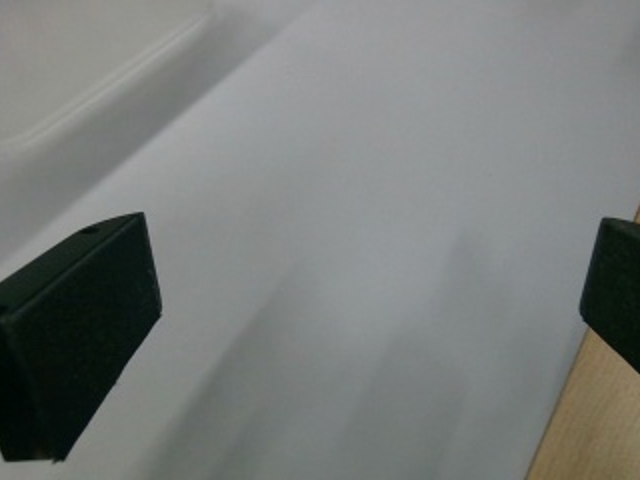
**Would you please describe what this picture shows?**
The picture shows an open gripper with dark fingers over a plain white surface, with a pale rimmed object at the top left and a strip of light wood at the lower right.

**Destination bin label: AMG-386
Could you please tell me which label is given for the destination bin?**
The destination bin label is AMG-386.

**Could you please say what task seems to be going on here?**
The gripper is open over a white surface and holding nothing, so the exact task isn't clear from this photo.

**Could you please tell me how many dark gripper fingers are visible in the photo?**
Two dark gripper fingers are visible.

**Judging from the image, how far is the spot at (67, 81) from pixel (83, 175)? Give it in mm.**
Estimated: 37mm.

